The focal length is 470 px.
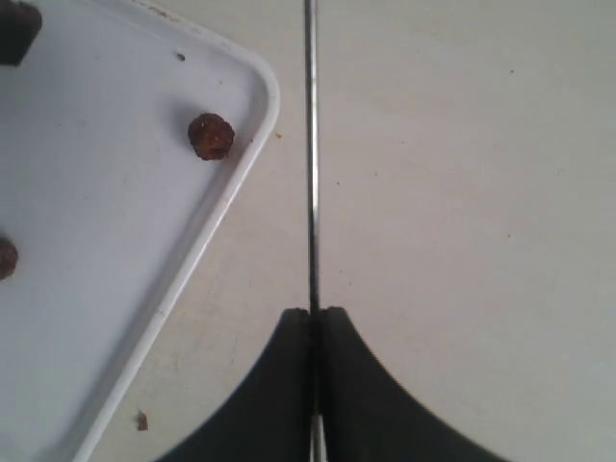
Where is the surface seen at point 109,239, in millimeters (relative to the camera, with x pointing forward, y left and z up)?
(264, 109, -15)

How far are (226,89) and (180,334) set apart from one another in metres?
0.136

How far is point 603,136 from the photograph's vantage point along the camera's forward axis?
23.8cm

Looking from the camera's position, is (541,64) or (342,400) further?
(541,64)

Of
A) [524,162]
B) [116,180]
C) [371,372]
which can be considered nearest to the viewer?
[371,372]

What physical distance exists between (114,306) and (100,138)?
9.5 centimetres

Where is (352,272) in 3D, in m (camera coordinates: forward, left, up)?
(0.247, -0.024, -0.031)

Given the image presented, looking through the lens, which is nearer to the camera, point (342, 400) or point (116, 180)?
point (342, 400)

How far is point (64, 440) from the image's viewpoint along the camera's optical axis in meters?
0.257

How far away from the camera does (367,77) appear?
0.841 ft

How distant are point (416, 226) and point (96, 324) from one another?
0.589 feet

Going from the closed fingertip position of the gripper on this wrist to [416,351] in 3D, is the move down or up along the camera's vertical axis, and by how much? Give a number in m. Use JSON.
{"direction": "down", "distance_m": 0.036}

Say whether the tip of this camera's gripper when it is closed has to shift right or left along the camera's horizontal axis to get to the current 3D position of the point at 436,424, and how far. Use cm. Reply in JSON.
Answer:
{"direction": "right", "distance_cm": 1.7}

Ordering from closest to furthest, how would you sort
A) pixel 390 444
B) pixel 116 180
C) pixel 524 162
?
pixel 390 444 → pixel 524 162 → pixel 116 180

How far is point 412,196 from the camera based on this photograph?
0.247 metres

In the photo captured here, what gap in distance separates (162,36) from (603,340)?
0.916 ft

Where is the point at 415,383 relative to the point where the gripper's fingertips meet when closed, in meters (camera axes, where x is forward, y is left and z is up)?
(0.118, -0.053, -0.052)

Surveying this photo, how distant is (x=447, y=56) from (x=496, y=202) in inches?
3.20

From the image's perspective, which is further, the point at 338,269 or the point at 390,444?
the point at 338,269

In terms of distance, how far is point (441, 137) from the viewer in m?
0.248

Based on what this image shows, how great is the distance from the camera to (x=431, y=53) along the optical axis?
0.832 feet

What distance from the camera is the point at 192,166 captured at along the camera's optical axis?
0.860 ft

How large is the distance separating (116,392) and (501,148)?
0.234 m

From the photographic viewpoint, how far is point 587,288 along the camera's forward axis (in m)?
0.232

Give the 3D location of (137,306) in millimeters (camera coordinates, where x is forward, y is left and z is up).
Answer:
(258, 92, -51)

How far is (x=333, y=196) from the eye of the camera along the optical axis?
0.252m

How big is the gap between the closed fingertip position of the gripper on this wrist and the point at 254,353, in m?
0.139
